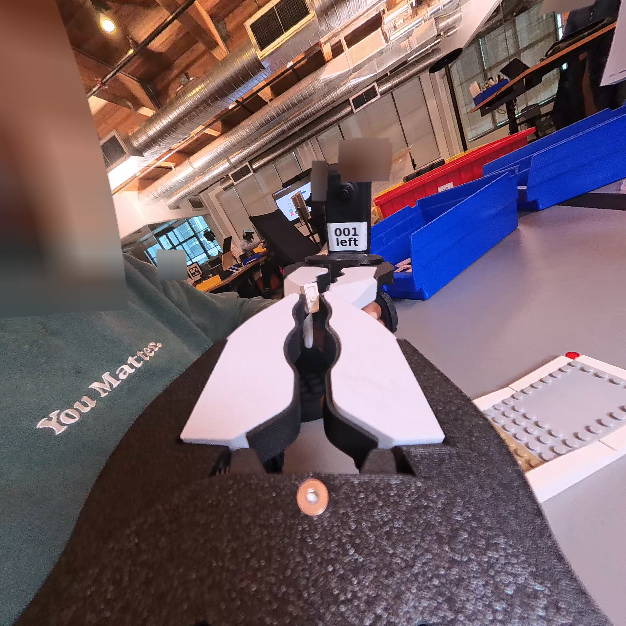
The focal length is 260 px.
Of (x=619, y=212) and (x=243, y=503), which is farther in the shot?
(x=619, y=212)

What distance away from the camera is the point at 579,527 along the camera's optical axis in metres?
0.124

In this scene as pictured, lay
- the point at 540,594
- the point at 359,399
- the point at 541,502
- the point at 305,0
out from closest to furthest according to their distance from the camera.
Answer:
the point at 540,594 → the point at 359,399 → the point at 541,502 → the point at 305,0

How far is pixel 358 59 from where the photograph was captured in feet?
14.870

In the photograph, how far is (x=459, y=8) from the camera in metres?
4.349

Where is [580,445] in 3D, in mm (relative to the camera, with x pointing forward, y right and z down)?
(147, 150, 74)

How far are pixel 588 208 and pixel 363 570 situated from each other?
608mm

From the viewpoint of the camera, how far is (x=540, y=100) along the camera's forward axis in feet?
12.740

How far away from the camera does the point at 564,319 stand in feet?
0.787

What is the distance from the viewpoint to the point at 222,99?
323.1 centimetres

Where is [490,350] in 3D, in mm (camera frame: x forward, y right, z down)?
(246, 166, 35)

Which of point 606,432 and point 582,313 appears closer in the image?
point 606,432

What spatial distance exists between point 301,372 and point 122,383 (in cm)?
18.0

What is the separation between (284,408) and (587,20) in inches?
155.20

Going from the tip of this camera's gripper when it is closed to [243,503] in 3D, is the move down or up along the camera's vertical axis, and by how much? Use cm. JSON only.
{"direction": "down", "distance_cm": 4.4}

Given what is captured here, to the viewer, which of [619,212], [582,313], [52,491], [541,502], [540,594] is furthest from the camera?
[619,212]

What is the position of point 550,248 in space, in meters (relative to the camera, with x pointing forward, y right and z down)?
(0.361, 0.326, -0.088)

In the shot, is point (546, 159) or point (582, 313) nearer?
point (582, 313)

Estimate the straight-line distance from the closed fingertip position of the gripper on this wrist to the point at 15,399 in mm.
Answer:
211

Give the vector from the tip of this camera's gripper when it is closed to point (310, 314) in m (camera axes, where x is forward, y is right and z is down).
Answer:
(0.009, -0.001, 0.009)

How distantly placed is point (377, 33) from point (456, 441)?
6460 millimetres

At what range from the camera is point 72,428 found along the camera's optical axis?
19.0 cm

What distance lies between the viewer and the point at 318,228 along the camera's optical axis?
3.060 m

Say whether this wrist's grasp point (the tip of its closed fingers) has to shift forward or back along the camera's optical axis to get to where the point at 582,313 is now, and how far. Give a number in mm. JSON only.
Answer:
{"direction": "forward", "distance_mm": 92}

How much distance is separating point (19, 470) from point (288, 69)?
5.844 m

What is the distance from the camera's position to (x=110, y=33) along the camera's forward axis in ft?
8.946
